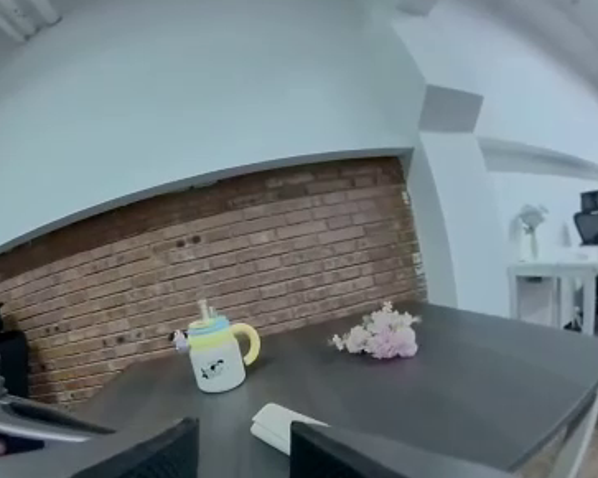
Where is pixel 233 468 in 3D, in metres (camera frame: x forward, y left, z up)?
(0.227, 0.071, -0.294)

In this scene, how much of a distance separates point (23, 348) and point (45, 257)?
17.90 inches

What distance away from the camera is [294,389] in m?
0.44

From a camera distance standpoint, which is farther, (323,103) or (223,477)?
(323,103)

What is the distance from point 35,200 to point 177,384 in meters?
1.05

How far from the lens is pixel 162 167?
91.0cm

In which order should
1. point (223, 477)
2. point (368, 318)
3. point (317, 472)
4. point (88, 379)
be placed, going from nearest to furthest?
1. point (317, 472)
2. point (223, 477)
3. point (368, 318)
4. point (88, 379)

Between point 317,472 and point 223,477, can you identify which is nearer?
point 317,472

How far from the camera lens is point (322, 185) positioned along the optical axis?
120.6 centimetres

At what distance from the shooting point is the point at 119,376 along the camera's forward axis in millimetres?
608

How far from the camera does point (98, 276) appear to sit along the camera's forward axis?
88.0cm

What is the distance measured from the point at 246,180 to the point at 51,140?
93.3 cm

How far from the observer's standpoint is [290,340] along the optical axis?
2.543ft

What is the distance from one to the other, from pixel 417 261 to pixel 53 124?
1882mm

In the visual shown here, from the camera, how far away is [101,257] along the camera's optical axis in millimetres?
898

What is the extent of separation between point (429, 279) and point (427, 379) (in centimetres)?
94.0

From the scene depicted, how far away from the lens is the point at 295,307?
3.550 feet

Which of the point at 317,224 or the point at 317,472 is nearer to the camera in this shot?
the point at 317,472

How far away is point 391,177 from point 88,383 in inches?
71.87

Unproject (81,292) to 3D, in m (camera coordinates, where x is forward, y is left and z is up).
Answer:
(0.845, 0.978, -0.196)

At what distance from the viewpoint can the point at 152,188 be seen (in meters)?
0.90

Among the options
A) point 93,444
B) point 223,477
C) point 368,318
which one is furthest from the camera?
point 368,318

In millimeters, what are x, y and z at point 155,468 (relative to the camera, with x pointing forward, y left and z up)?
(44, 39, -65)
